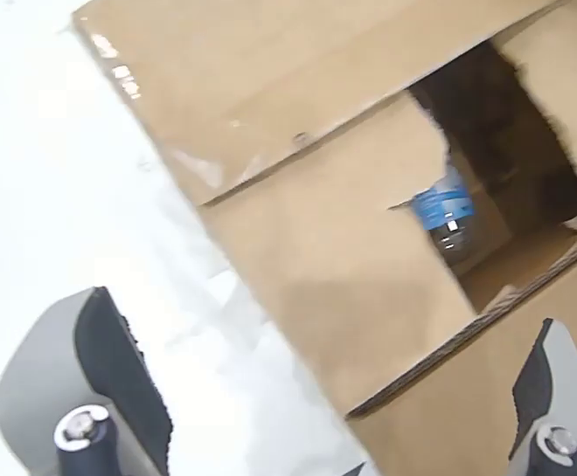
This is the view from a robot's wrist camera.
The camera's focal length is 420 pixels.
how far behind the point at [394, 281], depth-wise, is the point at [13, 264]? 16 centimetres
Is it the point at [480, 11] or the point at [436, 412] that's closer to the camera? The point at [436, 412]
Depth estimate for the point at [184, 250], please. 36 centimetres
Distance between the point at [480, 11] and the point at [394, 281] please 15 centimetres
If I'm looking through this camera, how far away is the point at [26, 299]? 35 centimetres
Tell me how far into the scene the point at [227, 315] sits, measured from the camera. 35 centimetres
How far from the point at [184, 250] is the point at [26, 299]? 13 centimetres
